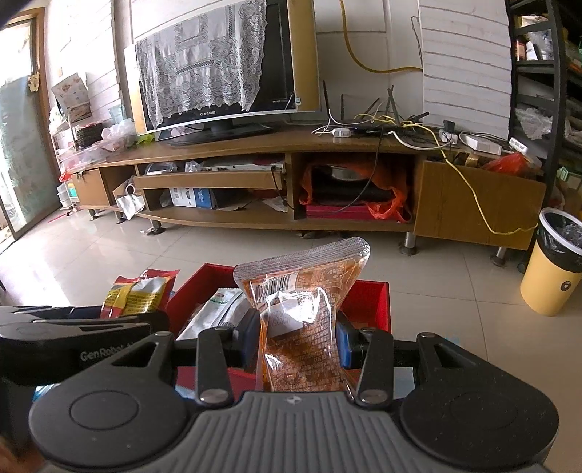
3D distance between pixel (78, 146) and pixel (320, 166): 161.3cm
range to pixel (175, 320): 33.6cm
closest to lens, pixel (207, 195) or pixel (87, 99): pixel (207, 195)
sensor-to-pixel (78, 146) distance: 125.8cm
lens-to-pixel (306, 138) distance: 80.4cm
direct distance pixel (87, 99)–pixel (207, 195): 138.5cm
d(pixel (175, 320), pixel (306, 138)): 68.1cm
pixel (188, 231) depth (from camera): 116.1cm
